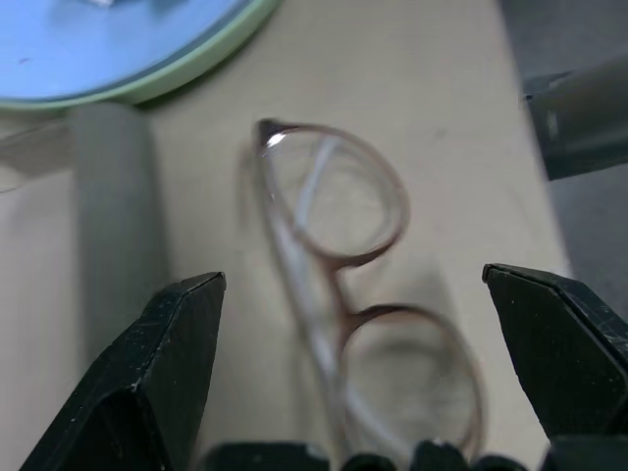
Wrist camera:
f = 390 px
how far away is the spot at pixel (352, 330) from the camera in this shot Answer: 0.118 meters from the camera.
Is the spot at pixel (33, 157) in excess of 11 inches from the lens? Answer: Nope.
